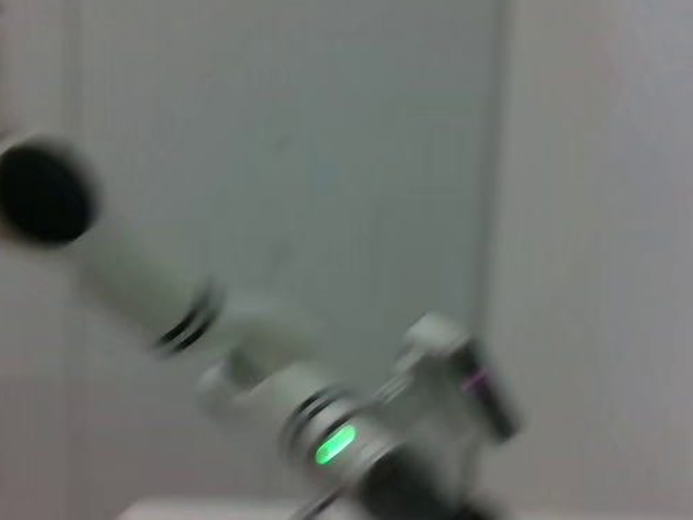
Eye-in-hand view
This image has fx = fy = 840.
As far as I can tell, point (524, 336) is 1.2m from the camera.
The distance between the camera and point (529, 24) comes out to 1.2m.
Taking depth into account, point (524, 336) and point (647, 128) are 0.4m apart.
Point (371, 127) sits 1.5m from the camera.
Checking point (647, 128) against point (329, 260), the one with less depth is point (647, 128).
Looking through the camera, point (17, 516) is about 1.6m away.
In this image, the depth of point (21, 16) is roughly 1.5m.
The segment joining point (17, 516) and point (371, 127) has a length of 1.0m.
